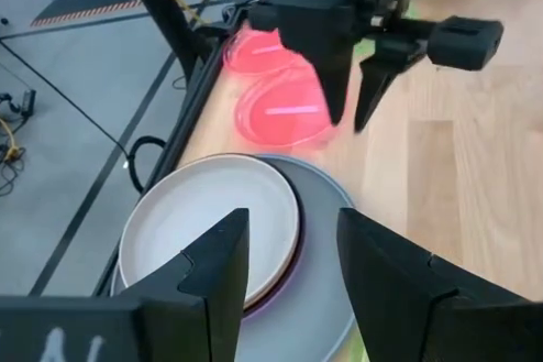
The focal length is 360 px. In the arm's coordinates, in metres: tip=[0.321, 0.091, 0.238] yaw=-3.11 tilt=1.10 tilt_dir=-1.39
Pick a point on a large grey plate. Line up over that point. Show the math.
Large grey plate: pixel (332, 313)
Spot straight below the gripper: below the image
Error right in the image ≈ -0.016 m
Error up in the image ≈ 0.053 m
Image right, in the arm's axes = (cos(yaw), sin(yaw)) = (cos(-3.11), sin(-3.11)) = (-1.000, -0.032)
Image up, in the arm's axes = (-sin(yaw), cos(yaw)) = (0.032, -1.000)
Move = error right * image right + error up * image up = -0.016 * (-1.000, -0.032) + 0.053 * (0.032, -1.000) = (0.018, -0.052) m
Goal = tip + move = (0.321, 0.091) + (0.018, -0.052) = (0.339, 0.039) m
Length of the move = sqrt(0.018^2 + (-0.052)^2) = 0.055 m
Lined up already (within 0.02 m)? 0.055 >= 0.02, so no
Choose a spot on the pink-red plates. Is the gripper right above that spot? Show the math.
Pink-red plates: pixel (287, 109)
Spot straight below the gripper: below the image
Error right in the image ≈ -0.042 m
Error up in the image ≈ 0.336 m
Image right, in the arm's axes = (cos(yaw), sin(yaw)) = (cos(-3.11), sin(-3.11)) = (-1.000, -0.032)
Image up, in the arm's axes = (-sin(yaw), cos(yaw)) = (0.032, -1.000)
Move = error right * image right + error up * image up = -0.042 * (-1.000, -0.032) + 0.336 * (0.032, -1.000) = (0.053, -0.335) m
Goal = tip + move = (0.321, 0.091) + (0.053, -0.335) = (0.374, -0.244) m
Length of the move = sqrt(0.053^2 + (-0.335)^2) = 0.339 m
Lined up (within 0.02 m)? 0.339 >= 0.02, so no
